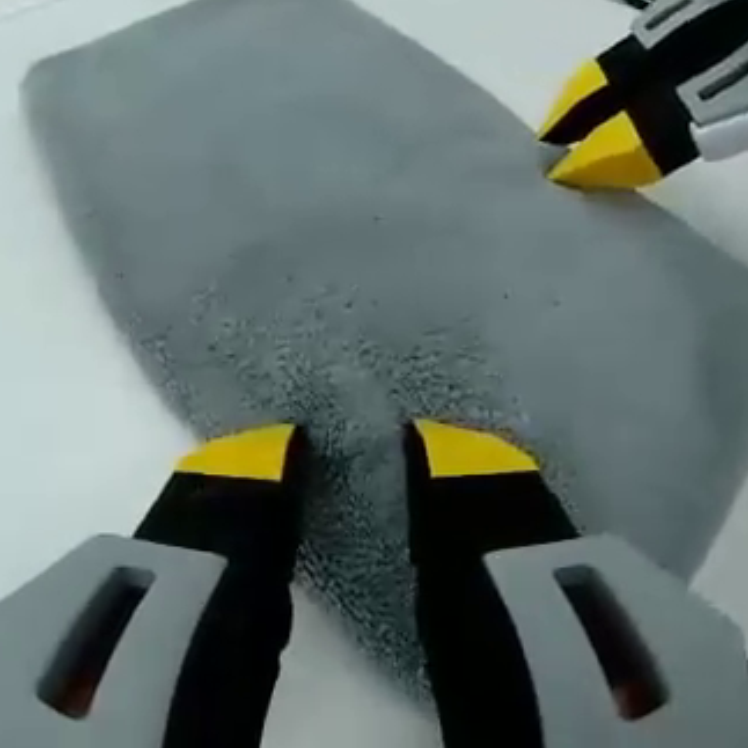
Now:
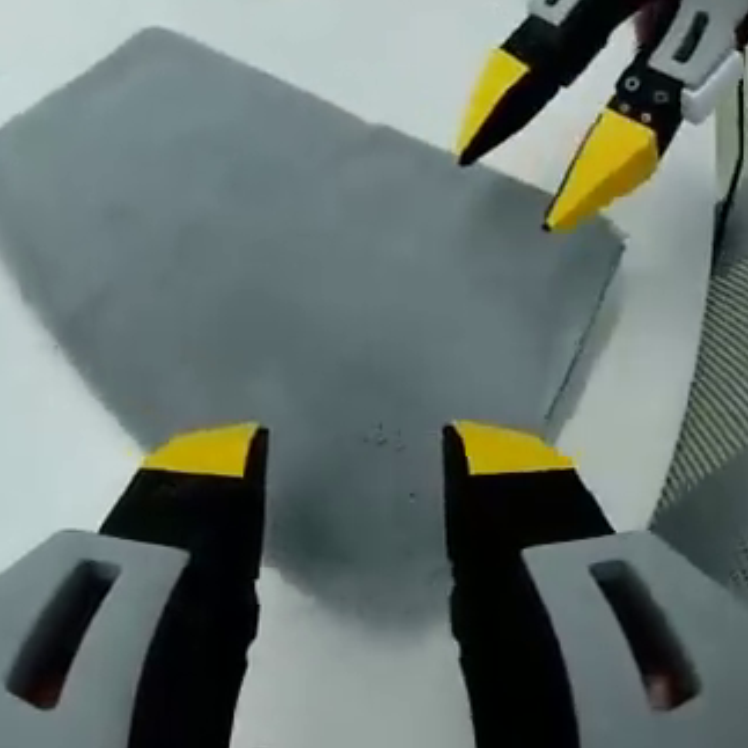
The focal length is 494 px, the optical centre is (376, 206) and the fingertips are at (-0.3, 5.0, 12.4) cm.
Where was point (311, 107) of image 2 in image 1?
[440, 76]
